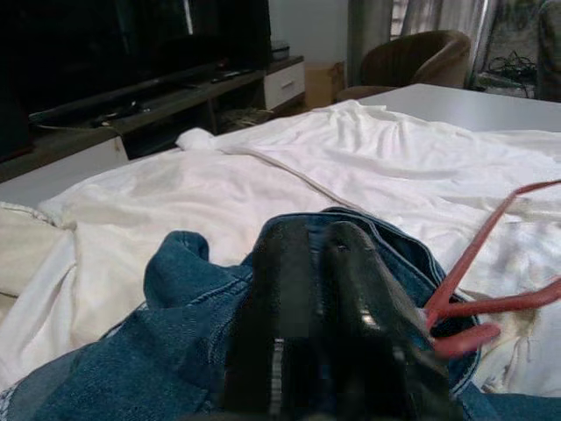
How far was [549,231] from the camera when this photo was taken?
36.7 centimetres

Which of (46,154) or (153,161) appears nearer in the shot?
(153,161)

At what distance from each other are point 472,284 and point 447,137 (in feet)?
1.46

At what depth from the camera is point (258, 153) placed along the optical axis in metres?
0.56

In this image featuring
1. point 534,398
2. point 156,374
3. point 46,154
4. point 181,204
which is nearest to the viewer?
point 156,374

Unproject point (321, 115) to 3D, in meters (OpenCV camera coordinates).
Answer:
(0.090, -0.229, 0.845)

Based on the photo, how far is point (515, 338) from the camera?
0.804ft

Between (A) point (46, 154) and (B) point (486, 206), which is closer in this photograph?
(B) point (486, 206)

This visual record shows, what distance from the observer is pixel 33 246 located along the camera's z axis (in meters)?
0.39

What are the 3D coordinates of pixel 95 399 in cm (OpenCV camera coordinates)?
(-7.6, 7.6, 14.3)

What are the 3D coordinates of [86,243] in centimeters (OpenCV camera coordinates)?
(-21.6, 3.5, 38.6)

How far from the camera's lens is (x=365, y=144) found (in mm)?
663

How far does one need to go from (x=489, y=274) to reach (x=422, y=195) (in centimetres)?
15.0

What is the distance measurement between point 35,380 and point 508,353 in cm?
30.4

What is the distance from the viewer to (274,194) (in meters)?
0.48

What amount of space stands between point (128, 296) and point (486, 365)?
0.947ft

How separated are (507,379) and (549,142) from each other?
487 mm

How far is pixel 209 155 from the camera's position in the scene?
57.5 cm

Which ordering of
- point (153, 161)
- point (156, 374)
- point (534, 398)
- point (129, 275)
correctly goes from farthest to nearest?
point (153, 161)
point (129, 275)
point (534, 398)
point (156, 374)

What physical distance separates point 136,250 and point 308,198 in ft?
0.71

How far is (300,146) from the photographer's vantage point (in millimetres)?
611

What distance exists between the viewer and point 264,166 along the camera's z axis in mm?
530
